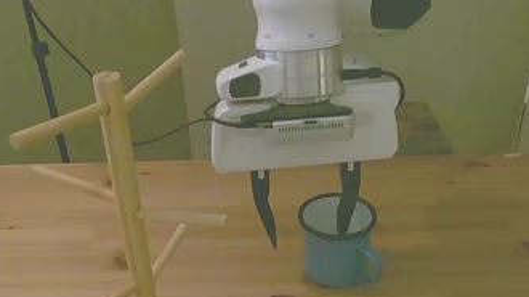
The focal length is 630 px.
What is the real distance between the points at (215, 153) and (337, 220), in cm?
15.9
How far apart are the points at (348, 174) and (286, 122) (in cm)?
9.1
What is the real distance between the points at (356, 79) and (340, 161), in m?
0.09
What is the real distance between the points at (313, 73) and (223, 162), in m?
0.13
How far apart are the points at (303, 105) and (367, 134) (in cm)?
7.9
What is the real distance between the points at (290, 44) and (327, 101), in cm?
7.8
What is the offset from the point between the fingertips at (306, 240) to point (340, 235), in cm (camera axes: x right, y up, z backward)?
3.7, 0.6, 1.2
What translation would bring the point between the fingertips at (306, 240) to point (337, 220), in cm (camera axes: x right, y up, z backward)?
3.3, 2.2, 1.5
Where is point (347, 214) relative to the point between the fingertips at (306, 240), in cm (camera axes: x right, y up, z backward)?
4.3, 3.0, 2.1
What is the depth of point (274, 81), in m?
0.61
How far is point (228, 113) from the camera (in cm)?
63.7
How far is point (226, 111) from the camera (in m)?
0.64
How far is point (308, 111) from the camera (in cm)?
64.9
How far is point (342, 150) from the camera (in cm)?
66.5
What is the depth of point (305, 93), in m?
0.62
